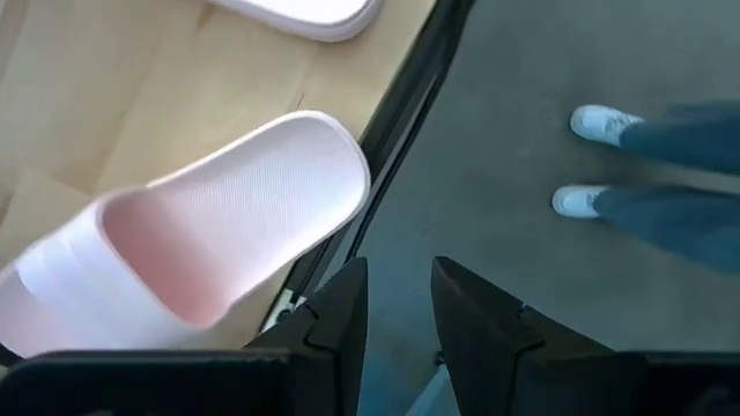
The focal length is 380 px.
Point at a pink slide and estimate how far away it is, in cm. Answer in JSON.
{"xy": [130, 281], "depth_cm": 21.6}
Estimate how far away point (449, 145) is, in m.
1.093
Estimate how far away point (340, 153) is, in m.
0.236
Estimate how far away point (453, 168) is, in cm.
110.4
